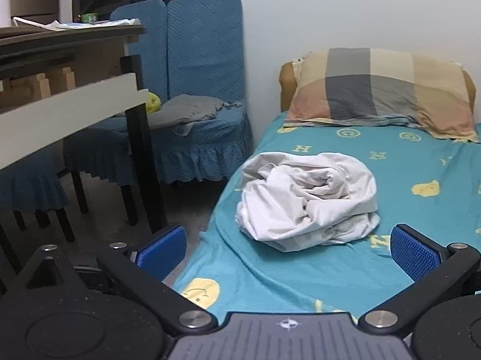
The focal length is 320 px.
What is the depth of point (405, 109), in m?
1.05
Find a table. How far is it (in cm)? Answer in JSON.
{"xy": [42, 64], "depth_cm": 48.1}
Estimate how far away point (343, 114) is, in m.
1.05
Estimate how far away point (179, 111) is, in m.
1.12
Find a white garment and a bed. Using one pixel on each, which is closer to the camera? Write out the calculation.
White garment: pixel (307, 199), depth ~ 47.8 cm
Bed: pixel (435, 161), depth ~ 76.5 cm
Comparison: 47.8 < 76.5
Closer: white garment
